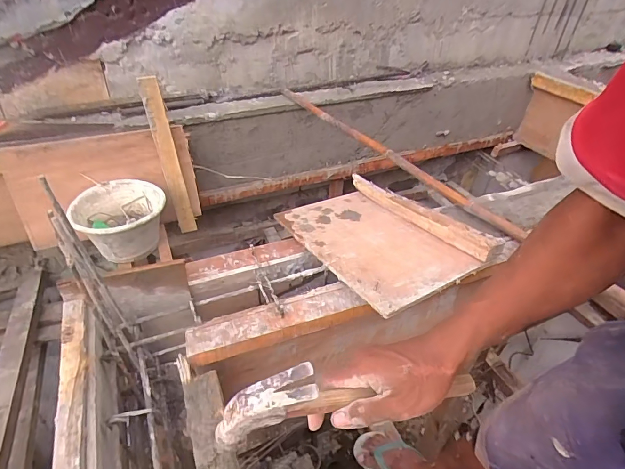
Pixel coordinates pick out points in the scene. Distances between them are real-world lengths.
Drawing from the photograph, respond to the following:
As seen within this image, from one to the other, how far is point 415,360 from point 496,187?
7.032 feet

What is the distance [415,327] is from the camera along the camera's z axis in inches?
34.88

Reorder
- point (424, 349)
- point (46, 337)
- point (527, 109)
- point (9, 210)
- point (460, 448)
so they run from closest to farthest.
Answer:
point (424, 349) < point (460, 448) < point (9, 210) < point (46, 337) < point (527, 109)

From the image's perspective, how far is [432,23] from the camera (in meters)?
1.73

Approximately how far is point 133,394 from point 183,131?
0.83m

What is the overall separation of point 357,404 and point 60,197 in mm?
1162

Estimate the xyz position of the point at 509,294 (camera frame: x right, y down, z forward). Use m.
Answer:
(0.194, 0.059, 0.370)

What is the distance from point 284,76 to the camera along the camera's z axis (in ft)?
5.02

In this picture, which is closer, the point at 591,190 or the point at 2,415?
the point at 591,190

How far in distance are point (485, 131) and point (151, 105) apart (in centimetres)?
165.7

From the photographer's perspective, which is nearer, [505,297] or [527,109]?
[505,297]

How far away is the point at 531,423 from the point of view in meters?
0.63

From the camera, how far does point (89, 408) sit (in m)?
0.52

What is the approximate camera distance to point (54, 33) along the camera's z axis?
1.10 metres

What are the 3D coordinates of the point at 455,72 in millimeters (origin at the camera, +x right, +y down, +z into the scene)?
(708, -801, 1861)

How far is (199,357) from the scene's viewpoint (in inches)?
24.00

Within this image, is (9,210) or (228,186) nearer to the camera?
(9,210)

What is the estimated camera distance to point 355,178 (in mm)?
1024

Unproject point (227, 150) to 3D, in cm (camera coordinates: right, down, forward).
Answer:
(-32.3, -31.8, 142.8)

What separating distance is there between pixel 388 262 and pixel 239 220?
1187 millimetres

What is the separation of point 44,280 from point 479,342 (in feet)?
5.55

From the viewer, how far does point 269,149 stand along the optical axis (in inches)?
59.67

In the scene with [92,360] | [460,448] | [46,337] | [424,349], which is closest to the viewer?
[424,349]
